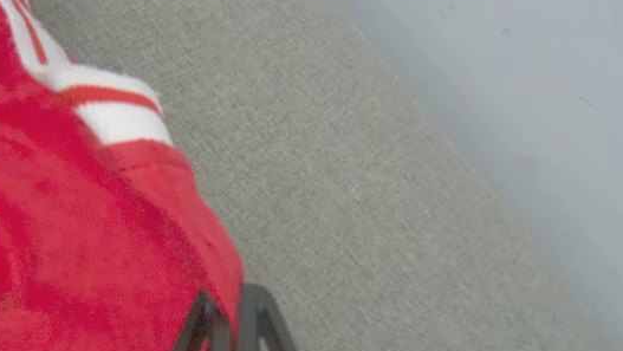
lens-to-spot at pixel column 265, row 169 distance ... 27.2 centimetres.
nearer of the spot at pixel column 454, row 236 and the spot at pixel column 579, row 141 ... The spot at pixel column 454, row 236.
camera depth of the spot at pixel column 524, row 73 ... 44.4 centimetres.
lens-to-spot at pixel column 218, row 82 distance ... 28.1 centimetres.
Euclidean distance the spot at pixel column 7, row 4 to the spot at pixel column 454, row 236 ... 23.1 centimetres.
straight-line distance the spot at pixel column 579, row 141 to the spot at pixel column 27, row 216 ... 38.9 centimetres.
